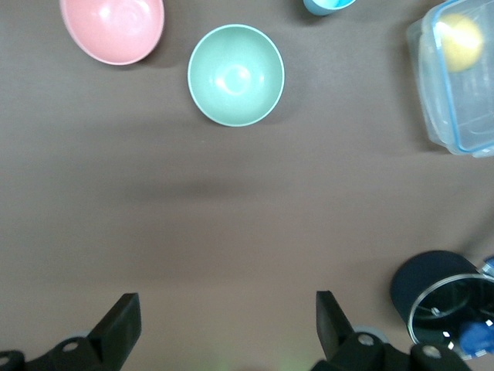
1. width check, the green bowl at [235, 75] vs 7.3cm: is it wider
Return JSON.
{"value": true}
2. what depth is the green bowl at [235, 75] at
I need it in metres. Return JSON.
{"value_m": 0.462}
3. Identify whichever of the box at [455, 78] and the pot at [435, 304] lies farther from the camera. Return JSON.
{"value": "pot"}
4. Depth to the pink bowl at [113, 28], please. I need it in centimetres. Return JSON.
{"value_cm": 44.1}
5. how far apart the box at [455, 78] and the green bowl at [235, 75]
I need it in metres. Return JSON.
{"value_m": 0.324}
